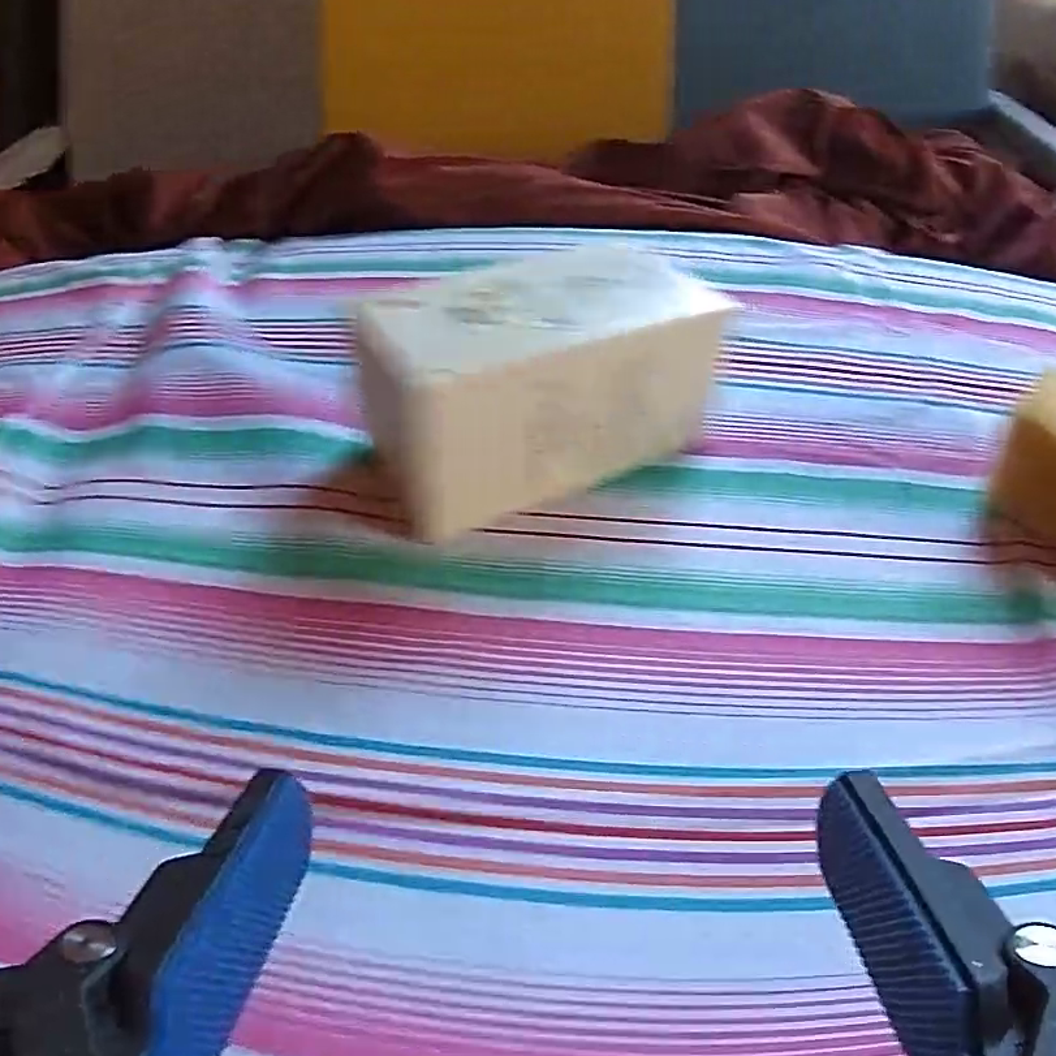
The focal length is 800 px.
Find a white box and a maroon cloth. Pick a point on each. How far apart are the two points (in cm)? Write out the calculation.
White box: at (533, 382), depth ~ 18.7 cm
Maroon cloth: at (793, 164), depth ~ 45.1 cm
Gap across the image ~ 26.2 cm
Depth gap = 45.1 - 18.7 = 26.4 cm
Straight-line distance = sqrt(gap across the image**2 + depth gap**2) = sqrt(26.2**2 + 26.4**2) = 37.2 cm
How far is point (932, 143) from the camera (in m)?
0.52
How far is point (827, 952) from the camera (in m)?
0.13
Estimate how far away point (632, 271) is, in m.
0.22
